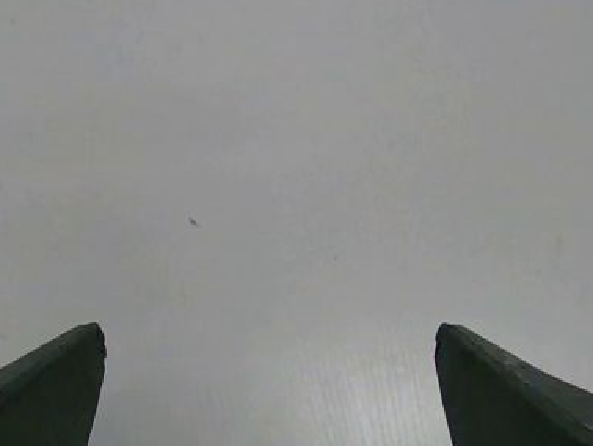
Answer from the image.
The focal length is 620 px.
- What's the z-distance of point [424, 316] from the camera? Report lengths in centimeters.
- 36.5 cm
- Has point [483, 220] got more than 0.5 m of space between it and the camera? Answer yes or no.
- No
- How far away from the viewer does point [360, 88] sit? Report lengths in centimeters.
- 40.8 cm
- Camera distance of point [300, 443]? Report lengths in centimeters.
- 33.8 cm
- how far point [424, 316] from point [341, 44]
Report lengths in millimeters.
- 186 mm
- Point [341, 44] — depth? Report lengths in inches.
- 16.4 in
